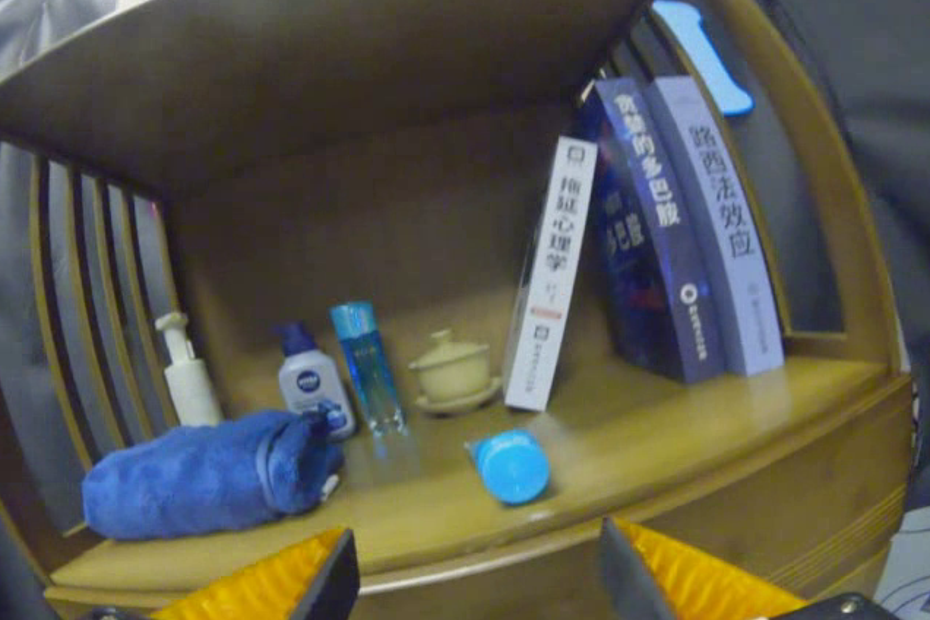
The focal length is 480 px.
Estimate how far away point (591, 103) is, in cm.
32.2
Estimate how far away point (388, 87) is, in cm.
40.2
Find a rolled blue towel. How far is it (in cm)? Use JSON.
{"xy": [206, 475], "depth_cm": 23.3}
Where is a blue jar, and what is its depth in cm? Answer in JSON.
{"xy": [511, 465], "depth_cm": 21.0}
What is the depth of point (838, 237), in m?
0.224
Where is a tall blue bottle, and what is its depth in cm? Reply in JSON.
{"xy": [369, 366], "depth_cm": 44.1}
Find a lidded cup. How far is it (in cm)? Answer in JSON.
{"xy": [452, 370], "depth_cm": 42.4}
